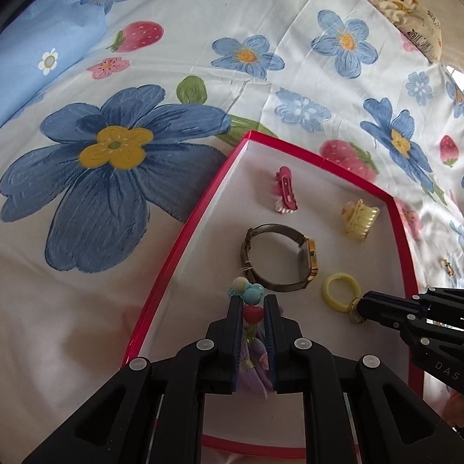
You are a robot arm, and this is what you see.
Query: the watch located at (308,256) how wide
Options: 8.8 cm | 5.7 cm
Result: 5.7 cm
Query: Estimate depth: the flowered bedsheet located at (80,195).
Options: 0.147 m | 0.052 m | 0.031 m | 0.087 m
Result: 0.147 m
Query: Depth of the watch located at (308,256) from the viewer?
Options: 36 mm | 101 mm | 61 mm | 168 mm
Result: 168 mm
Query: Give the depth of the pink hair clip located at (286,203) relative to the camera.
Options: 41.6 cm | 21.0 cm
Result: 21.0 cm
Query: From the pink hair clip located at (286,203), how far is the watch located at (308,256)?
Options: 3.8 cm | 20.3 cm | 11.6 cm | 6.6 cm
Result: 6.6 cm
